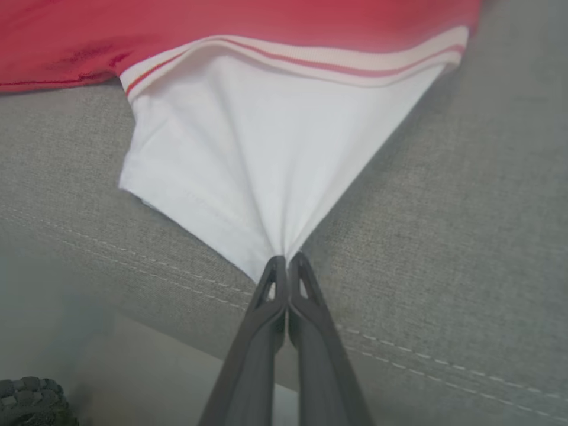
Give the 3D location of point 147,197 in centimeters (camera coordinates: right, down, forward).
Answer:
(-6.3, -0.7, 13.5)

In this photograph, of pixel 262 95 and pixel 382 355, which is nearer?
pixel 382 355

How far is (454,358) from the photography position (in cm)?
9.2

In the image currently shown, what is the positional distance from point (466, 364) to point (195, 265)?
108 mm

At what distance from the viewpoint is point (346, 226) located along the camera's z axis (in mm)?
110

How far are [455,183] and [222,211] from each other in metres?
0.091

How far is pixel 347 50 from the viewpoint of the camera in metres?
0.125

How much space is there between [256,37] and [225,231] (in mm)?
88

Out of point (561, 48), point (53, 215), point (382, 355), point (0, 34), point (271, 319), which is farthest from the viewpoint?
point (0, 34)

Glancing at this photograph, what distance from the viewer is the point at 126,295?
0.147 m

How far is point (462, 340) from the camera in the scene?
0.303 ft

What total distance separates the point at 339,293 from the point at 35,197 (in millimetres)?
172

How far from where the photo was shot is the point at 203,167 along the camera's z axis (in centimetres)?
13.2

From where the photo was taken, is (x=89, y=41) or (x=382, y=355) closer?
(x=382, y=355)

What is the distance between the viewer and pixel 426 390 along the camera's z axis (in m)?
0.093

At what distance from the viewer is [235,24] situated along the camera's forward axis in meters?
0.142

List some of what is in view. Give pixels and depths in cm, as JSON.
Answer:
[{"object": "white sleeve", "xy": [259, 147], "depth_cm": 12.3}]

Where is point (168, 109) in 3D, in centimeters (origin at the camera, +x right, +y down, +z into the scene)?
(-5.5, -4.9, 14.2)
